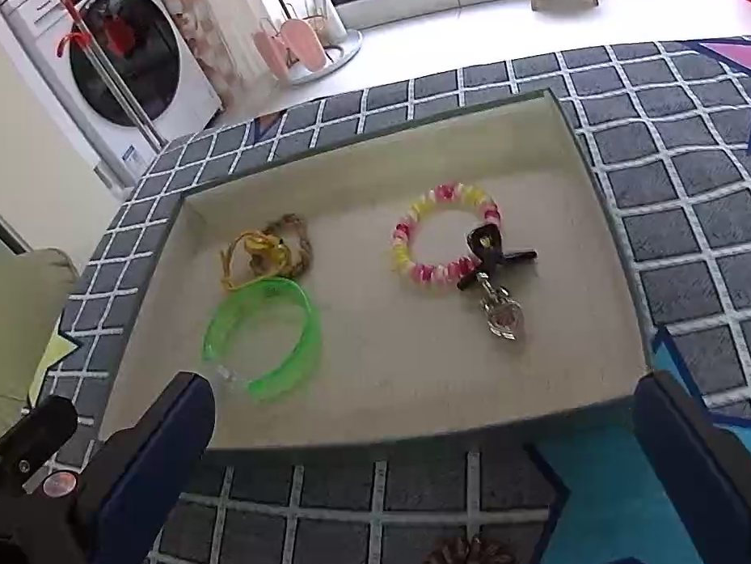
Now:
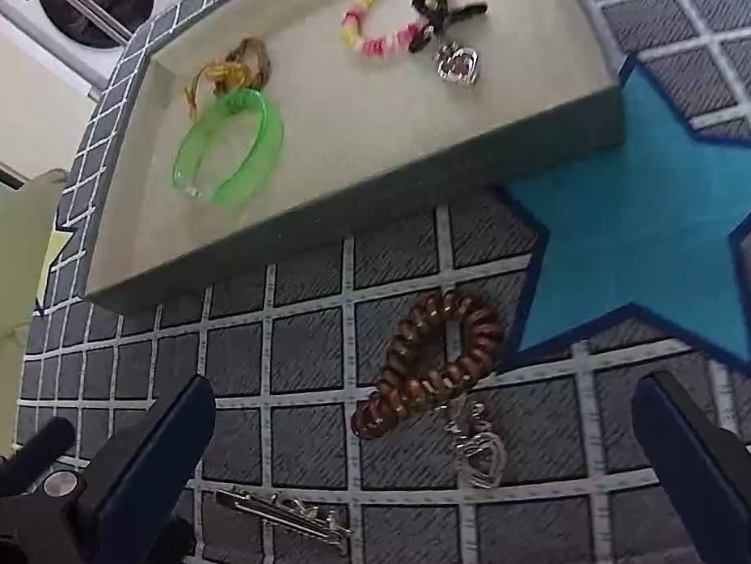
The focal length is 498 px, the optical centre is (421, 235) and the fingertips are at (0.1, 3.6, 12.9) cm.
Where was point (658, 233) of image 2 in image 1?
[661, 501]
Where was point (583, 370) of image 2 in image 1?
out of view
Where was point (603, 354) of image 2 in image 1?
out of view
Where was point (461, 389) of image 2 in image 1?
out of view
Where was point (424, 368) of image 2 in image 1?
out of view
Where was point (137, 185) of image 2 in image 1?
[159, 336]
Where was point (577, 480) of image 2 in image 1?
out of view
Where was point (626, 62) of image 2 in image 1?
[656, 335]
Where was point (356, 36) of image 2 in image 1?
[407, 256]
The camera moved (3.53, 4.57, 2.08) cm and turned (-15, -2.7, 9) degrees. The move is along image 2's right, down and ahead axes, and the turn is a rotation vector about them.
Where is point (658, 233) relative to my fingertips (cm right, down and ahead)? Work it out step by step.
In image 1: (661, 501)
Lens distortion: too large to triangulate
Depth: about 15.5 cm
Right of the camera: about 8.0 cm
Down from the camera: about -0.1 cm
From the fingertips = (right, down, depth) - fingertips = (8.0, -0.1, 15.5) - (0.1, 3.6, 12.9) = (7.9, -3.7, 2.6) cm
Would the fingertips close on that exact spot? no
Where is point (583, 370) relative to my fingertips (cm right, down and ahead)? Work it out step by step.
In image 1: out of view, so can't triangulate
Depth: about 14.9 cm
Right of the camera: about 5.2 cm
Down from the camera: about 4.3 cm
From the fingertips = (right, down, depth) - fingertips = (5.2, 4.3, 14.9) - (0.1, 3.6, 12.9) = (5.1, 0.7, 2.0) cm
Would the fingertips close on that exact spot? no
